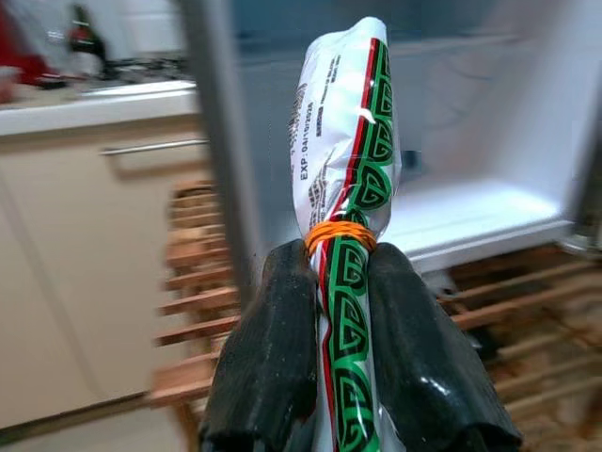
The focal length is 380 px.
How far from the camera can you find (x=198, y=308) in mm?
415

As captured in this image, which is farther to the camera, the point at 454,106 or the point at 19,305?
the point at 19,305

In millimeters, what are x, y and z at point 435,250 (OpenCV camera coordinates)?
(146, 26, 419)

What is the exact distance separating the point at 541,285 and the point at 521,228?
0.069 meters

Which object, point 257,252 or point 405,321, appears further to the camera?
point 257,252

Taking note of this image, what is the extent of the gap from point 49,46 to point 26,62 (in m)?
0.124

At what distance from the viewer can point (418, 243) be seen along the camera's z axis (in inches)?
16.70

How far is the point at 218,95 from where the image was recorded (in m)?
0.290

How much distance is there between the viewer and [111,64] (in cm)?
100.1

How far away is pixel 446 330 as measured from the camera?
0.064 meters

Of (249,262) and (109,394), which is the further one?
(109,394)

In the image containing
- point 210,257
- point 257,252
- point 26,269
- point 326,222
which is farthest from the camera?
point 26,269

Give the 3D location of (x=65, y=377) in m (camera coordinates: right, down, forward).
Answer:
(-0.566, 0.359, 0.899)

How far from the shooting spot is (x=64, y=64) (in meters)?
1.007

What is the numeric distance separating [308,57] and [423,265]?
13.29 inches

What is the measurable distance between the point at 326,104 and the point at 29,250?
2.824 ft

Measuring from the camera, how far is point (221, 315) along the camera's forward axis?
0.415 m

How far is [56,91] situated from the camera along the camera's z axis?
788 mm

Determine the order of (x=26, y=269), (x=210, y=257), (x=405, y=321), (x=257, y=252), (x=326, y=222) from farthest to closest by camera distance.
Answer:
(x=26, y=269) > (x=210, y=257) > (x=257, y=252) > (x=326, y=222) > (x=405, y=321)

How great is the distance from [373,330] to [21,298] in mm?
960

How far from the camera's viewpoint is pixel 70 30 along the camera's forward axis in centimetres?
97.6

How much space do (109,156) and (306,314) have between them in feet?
2.453

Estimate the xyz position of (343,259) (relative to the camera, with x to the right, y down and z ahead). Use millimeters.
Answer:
(8, 7, 78)
